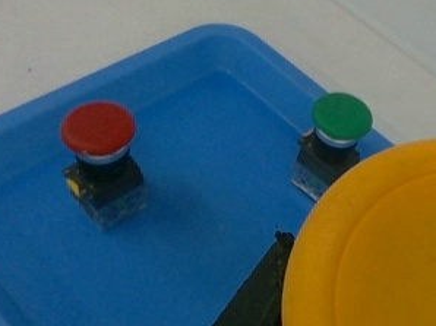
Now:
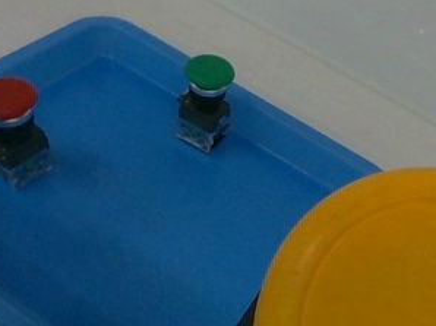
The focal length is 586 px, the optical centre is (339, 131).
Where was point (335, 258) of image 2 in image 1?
moved
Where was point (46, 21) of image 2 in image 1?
[165, 21]
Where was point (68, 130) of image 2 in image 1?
[169, 159]
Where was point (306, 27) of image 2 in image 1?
out of view
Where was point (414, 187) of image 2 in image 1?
moved
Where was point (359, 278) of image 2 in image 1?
moved
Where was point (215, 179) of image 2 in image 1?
hidden
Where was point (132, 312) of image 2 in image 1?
out of view
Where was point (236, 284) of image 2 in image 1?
out of view
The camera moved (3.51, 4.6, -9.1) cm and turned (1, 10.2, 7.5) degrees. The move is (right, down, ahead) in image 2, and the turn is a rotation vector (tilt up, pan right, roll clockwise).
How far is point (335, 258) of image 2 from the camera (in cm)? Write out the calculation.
Match in image 1: it moved, so can't triangulate
Depth by eye ≈ 6.7 cm
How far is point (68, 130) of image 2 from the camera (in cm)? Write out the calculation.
Match in image 1: (169, 159)
Lens distortion: small
With the camera's turn undone = (169, 159) rotated by (-1, -10.2, -7.5) degrees = (55, 202)
Disparity in y = 202 − 130 = 72 px
Pixels from centre = 202 − 131 = 71 px
Depth = (focal length × move down − pixels from centre × move ahead) / disparity = (586 × 4.6 − 71 × (-9.1)) / 72 = (2695.6 − (-646.1)) / 72 = 3341.7 / 72 = 46.4 cm
